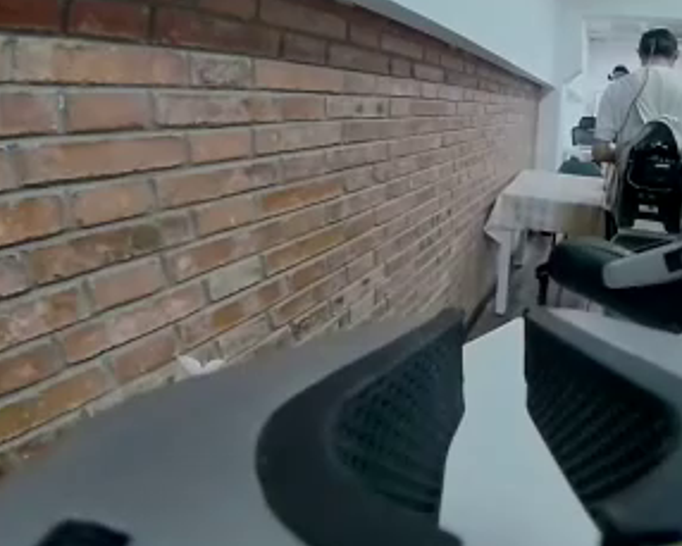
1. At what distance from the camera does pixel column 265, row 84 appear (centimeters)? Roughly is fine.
61
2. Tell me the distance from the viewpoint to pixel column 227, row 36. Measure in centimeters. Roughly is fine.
52
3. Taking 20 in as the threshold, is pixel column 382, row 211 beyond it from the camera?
yes
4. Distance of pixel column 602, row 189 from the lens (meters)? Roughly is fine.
1.71
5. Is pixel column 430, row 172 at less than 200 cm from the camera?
yes
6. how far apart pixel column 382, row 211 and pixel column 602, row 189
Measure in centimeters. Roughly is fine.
156
